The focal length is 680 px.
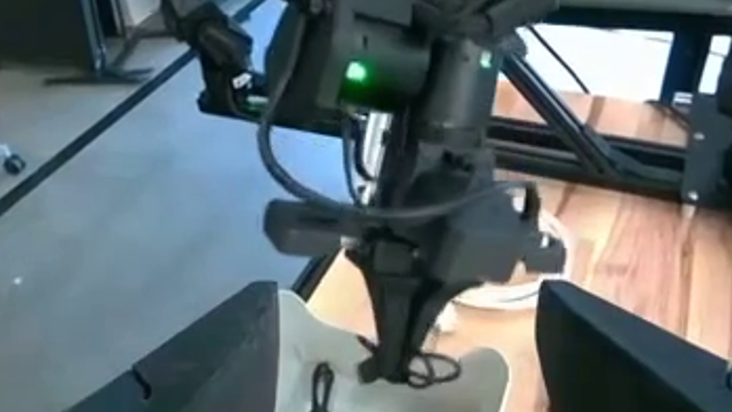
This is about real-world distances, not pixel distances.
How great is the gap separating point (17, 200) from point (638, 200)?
2043mm

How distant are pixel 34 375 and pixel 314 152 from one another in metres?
1.070

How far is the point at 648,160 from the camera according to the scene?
747 mm

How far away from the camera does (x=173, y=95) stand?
2.672m

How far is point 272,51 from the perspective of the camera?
36.4 centimetres

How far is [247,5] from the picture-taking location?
3324mm

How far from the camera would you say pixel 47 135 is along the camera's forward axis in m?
2.477

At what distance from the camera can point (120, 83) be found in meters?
2.761

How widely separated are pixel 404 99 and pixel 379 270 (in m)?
0.095

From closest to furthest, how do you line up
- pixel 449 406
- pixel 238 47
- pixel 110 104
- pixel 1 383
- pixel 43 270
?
1. pixel 449 406
2. pixel 238 47
3. pixel 1 383
4. pixel 43 270
5. pixel 110 104

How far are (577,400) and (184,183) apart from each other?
220.0 centimetres

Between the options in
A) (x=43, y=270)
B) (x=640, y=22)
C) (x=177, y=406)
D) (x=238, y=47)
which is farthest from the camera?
(x=43, y=270)

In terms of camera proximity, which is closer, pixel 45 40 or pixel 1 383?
pixel 1 383

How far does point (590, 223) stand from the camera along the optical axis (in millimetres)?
689

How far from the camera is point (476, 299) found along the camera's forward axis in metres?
0.609

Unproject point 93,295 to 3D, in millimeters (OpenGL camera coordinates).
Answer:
(-736, -241, -1832)

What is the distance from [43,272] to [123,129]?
746 millimetres

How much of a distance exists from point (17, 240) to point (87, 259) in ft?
0.886

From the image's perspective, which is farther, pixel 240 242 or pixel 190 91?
pixel 190 91

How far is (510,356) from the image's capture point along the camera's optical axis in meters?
0.569

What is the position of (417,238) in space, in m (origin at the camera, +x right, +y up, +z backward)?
(0.028, -0.017, -0.372)

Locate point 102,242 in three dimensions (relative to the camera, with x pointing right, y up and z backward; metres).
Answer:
(-0.780, -0.108, -2.002)

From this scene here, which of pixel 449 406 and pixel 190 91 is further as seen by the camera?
pixel 190 91
